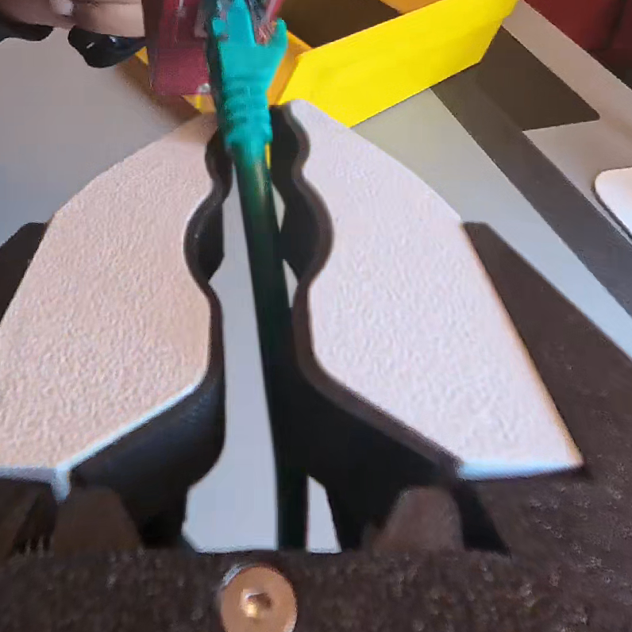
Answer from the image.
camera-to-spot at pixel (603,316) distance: 41.4 cm
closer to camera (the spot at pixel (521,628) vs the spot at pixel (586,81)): the spot at pixel (521,628)
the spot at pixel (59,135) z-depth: 40.2 cm
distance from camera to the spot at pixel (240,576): 5.8 cm
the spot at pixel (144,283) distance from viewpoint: 8.4 cm
